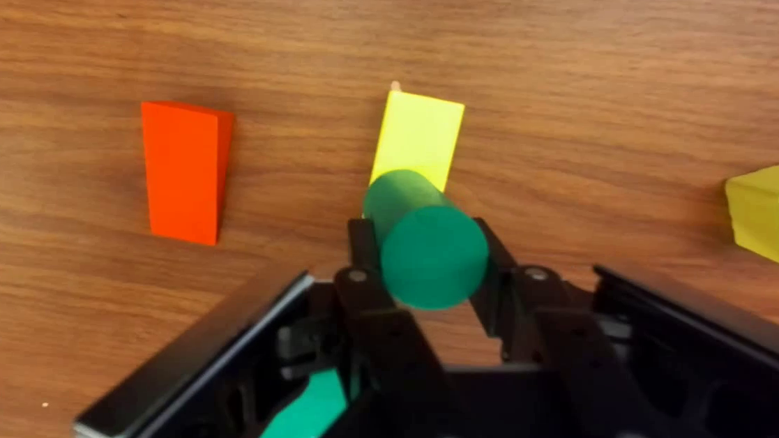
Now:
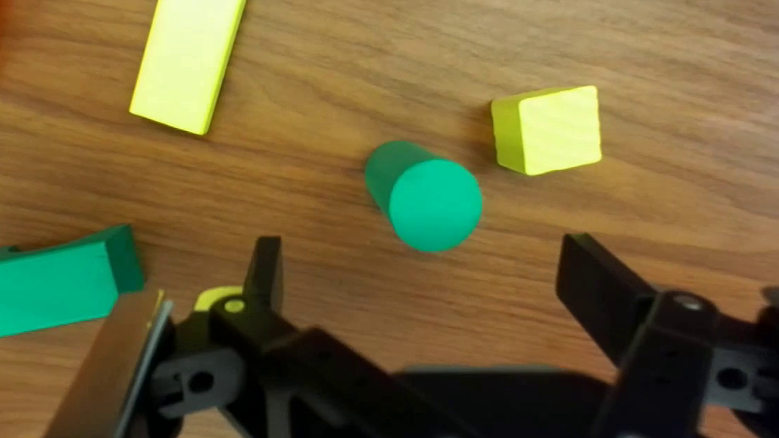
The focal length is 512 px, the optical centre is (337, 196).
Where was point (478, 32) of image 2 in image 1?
[704, 113]
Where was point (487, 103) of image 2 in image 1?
[720, 183]
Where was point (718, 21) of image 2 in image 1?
out of view
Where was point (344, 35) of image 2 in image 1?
[556, 135]
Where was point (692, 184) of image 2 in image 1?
out of view
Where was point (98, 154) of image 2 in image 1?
[323, 270]
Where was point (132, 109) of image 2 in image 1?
hidden
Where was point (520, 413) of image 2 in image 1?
on the gripper
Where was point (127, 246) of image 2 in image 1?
hidden
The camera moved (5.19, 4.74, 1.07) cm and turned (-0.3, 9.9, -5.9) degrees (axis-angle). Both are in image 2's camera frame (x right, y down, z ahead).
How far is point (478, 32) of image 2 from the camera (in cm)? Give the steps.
Match in image 1: (704, 113)
Lens distortion: small
Without the rotation = (704, 113) rotated by (0.3, -9.9, 5.9) degrees = (590, 149)
Parallax in y = 149 - 32 = 117 px
Pixels from centre = 149 - 196 = -47 px
Depth = (focal length × move down - pixels from centre × move ahead) / parallax = (512 × 4.74 - (-47) × 1.07) / 117 = (2426.88 - (-50.29)) / 117 = 2477.17 / 117 = 21.2 cm
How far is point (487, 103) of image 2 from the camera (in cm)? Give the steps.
Match in image 1: (720, 183)
Lens distortion: small
Without the rotation = (720, 183) rotated by (0.3, -9.9, 5.9) degrees = (596, 213)
Parallax in y = 213 - 103 = 110 px
Pixels from centre = 213 - 196 = 17 px
Depth = (focal length × move down - pixels from centre × move ahead) / parallax = (512 × 4.74 - 17 × 1.07) / 110 = (2426.88 - 18.19) / 110 = 2408.69 / 110 = 21.9 cm
